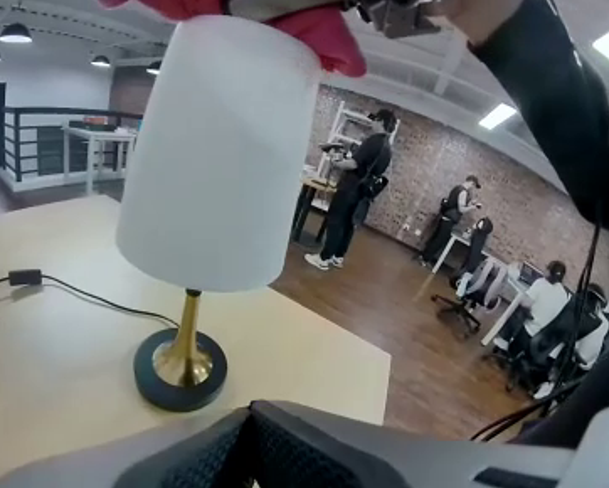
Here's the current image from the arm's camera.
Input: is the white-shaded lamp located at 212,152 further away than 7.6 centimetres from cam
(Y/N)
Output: Y.
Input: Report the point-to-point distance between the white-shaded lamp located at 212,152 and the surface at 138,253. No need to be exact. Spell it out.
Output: Nine centimetres.
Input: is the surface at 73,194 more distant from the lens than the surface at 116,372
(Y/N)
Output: Y.
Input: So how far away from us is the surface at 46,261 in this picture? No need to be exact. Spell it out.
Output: Thirty-five centimetres.
